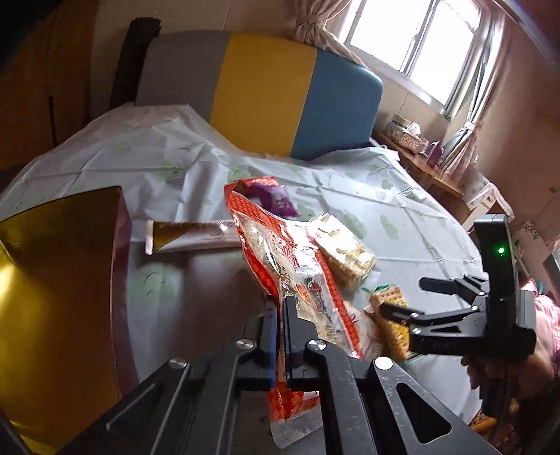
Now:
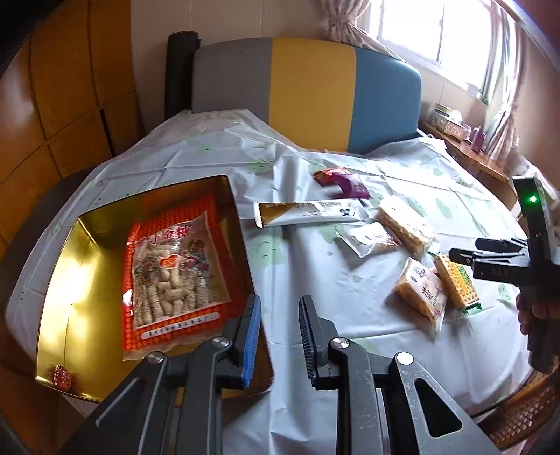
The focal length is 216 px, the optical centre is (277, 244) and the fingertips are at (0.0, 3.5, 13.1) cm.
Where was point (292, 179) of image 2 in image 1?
[203, 190]
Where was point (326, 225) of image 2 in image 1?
[233, 252]
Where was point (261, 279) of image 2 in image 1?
[144, 319]
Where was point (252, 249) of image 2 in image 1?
[138, 281]
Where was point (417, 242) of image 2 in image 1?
[349, 275]
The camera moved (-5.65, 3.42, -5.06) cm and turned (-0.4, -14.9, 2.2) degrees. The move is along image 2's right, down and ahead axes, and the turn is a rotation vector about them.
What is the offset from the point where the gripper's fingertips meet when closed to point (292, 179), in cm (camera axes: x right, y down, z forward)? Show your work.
Same point in image 1: (203, 190)
Lens distortion: too large to triangulate
Depth ~ 35.5 cm
Right of the camera ~ 2.5 cm
Down from the camera ~ -10.9 cm
Offset = (right, down, depth) - fingertips = (2.5, -10.9, 35.5) - (0.0, 3.5, 13.1) = (2.5, -14.4, 22.4) cm
If I closed now, would that point be between the fingertips? no
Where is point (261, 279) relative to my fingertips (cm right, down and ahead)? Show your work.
Same point in image 1: (144, 319)
Lens distortion: too large to triangulate
Depth ~ 23.8 cm
Right of the camera = (x - centre x) * depth / focal length = (261 - 277) * 23.8 / 216 = -1.8 cm
Down from the camera = (y - centre y) * depth / focal length = (279 - 244) * 23.8 / 216 = 3.9 cm
Offset = (right, down, depth) - fingertips = (-1.8, 3.9, 23.8) - (0.0, 3.5, 13.1) = (-1.8, 0.4, 10.7) cm
If I closed now, would that point be between the fingertips? no
